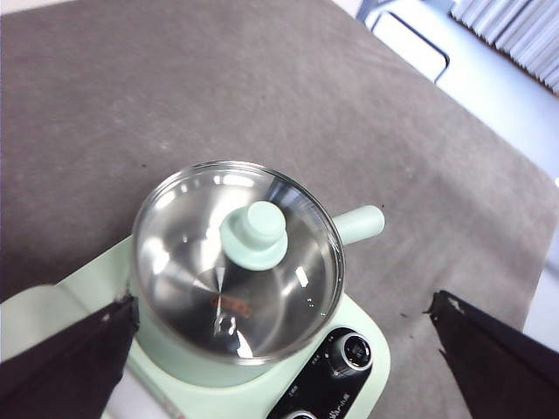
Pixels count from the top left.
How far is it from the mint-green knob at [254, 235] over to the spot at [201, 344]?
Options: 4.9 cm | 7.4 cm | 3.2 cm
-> 7.4 cm
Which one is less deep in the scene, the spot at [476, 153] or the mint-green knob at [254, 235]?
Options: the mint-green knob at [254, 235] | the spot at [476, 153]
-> the mint-green knob at [254, 235]
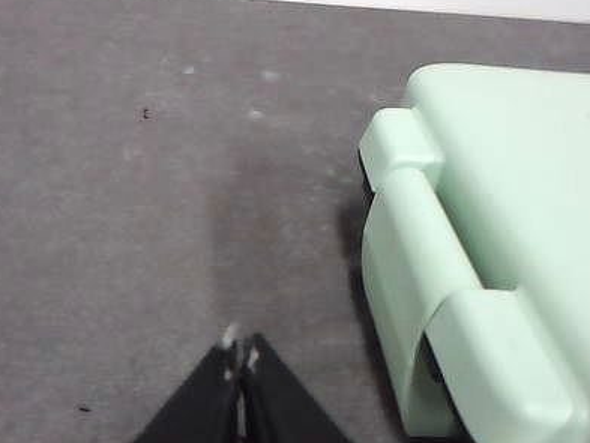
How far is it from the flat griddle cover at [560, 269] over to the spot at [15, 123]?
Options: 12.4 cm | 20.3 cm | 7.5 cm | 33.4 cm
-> 33.4 cm
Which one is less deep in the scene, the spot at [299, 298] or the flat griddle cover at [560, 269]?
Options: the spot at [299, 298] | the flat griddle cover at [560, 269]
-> the flat griddle cover at [560, 269]
